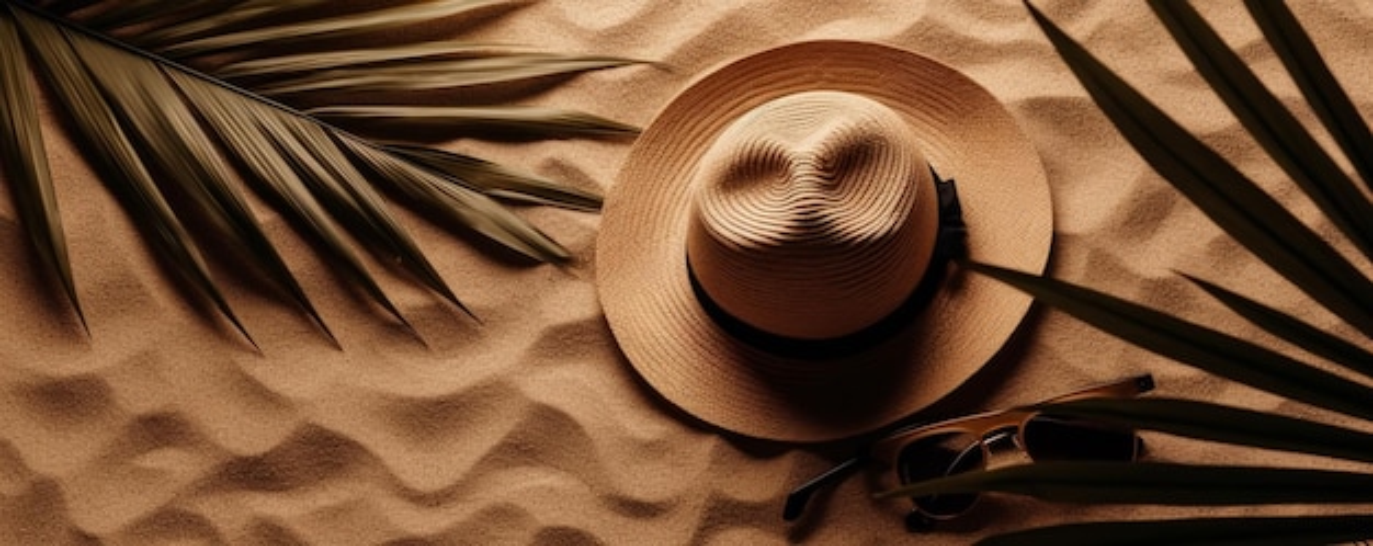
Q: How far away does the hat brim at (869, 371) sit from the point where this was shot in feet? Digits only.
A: 5.0
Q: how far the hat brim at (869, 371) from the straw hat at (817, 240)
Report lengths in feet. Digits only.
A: 0.5
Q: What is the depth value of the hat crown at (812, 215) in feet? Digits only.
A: 4.7
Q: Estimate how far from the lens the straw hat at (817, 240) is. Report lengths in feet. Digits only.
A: 4.7
